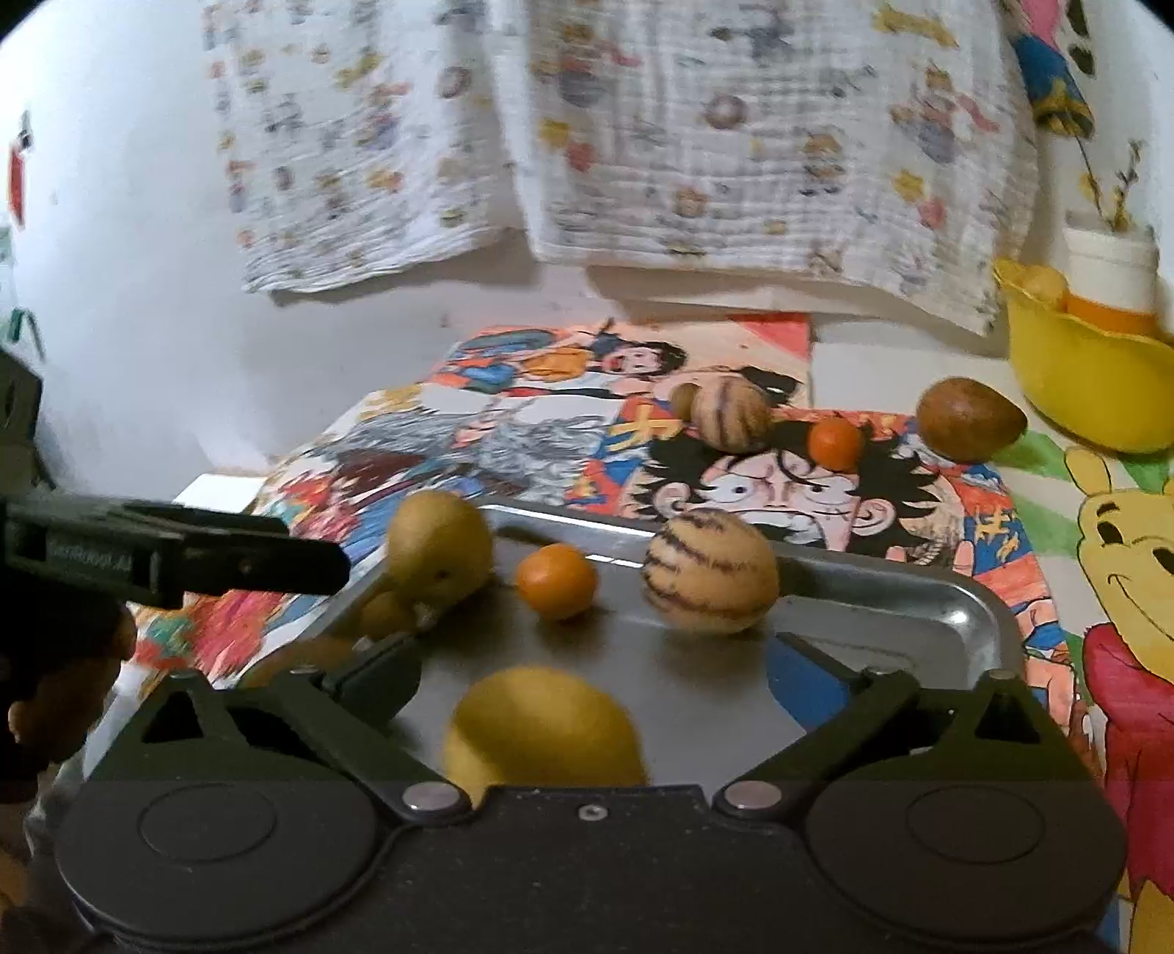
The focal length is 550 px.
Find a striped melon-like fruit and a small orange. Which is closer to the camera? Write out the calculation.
Striped melon-like fruit: pixel (711, 571), depth ≈ 19.6 cm
Small orange: pixel (556, 581), depth ≈ 23.1 cm
Depths: 19.6 < 23.1
Closer: striped melon-like fruit
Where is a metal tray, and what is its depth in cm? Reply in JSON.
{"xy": [698, 700], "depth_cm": 19.8}
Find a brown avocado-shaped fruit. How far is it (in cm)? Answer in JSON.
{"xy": [968, 422], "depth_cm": 26.6}
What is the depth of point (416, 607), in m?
0.24
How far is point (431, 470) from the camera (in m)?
0.37
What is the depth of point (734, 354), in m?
0.47
